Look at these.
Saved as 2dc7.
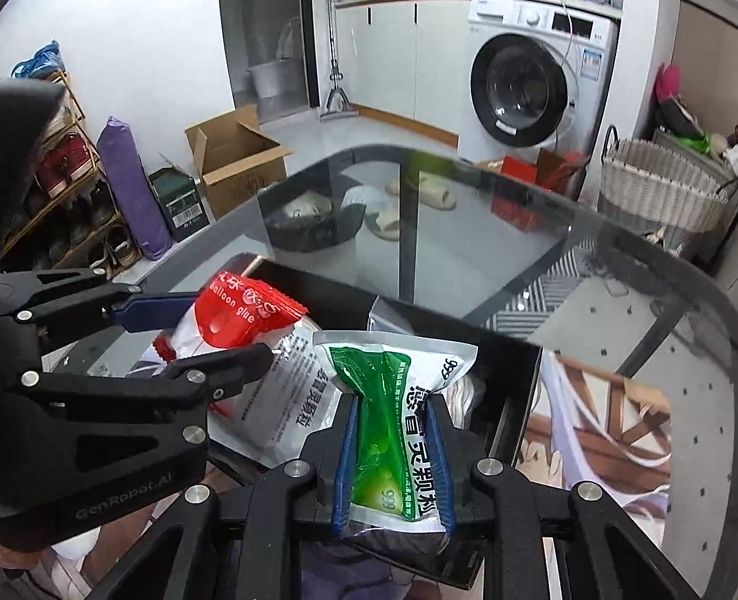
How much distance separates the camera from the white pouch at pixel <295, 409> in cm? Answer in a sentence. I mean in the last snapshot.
The white pouch at pixel <295, 409> sits about 16.5cm away.

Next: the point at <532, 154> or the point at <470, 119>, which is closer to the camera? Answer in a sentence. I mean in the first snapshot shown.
The point at <532, 154> is closer to the camera.

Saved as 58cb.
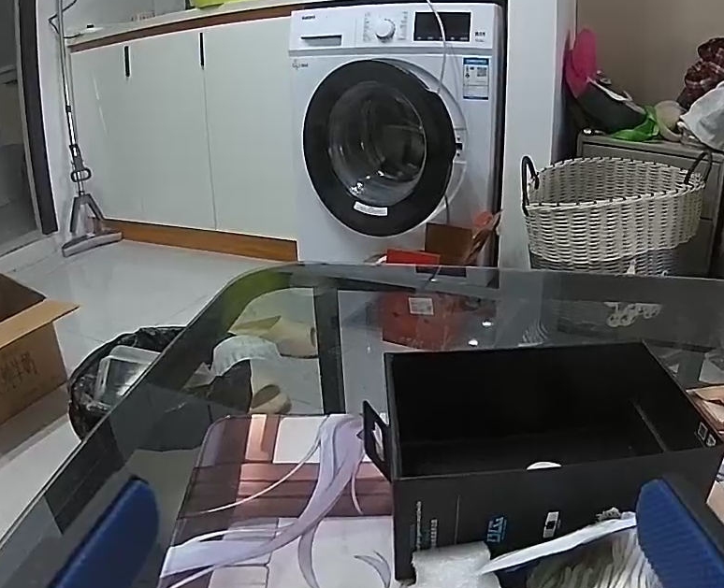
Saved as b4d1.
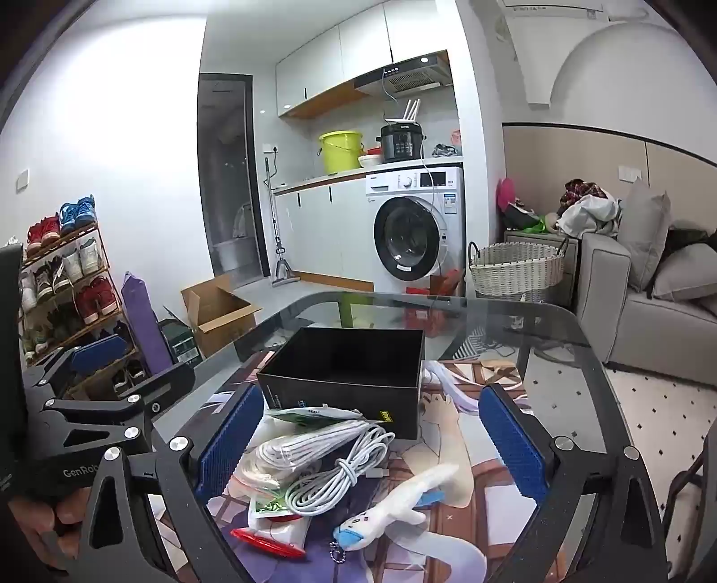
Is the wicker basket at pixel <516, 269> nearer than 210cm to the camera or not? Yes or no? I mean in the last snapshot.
yes

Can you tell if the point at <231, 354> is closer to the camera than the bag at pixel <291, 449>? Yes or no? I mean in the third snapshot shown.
no

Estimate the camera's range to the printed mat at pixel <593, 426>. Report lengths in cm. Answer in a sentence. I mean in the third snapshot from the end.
That's 18.4cm.

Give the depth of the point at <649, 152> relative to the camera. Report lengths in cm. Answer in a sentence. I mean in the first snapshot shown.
It's roughly 76.5cm from the lens.

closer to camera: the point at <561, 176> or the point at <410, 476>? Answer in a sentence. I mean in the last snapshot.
The point at <410, 476> is the nearer one.

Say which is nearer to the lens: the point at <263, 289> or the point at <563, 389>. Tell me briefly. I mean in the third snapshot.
The point at <563, 389>, I think.

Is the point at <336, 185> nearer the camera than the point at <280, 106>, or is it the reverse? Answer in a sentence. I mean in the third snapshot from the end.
The point at <336, 185> is the nearer one.

